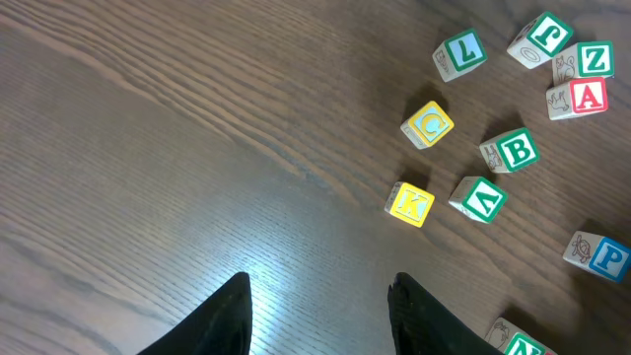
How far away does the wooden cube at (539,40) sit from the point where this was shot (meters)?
0.271 m

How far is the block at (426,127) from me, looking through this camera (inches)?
10.8 in

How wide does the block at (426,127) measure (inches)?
1.5 in

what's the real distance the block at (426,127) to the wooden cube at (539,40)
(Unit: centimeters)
12.2 cm

